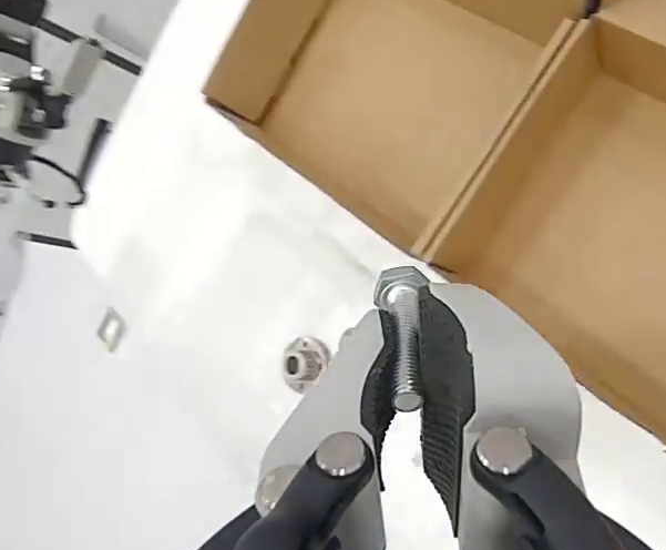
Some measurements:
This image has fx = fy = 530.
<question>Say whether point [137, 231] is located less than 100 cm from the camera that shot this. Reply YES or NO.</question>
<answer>YES</answer>
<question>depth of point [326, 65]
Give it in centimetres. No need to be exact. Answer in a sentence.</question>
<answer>Its depth is about 59 cm.</answer>
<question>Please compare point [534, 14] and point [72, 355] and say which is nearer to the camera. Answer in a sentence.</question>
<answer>The nearer one is point [534, 14].</answer>
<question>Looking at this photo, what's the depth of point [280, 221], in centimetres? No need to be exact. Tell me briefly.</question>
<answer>Depth: 60 cm.</answer>
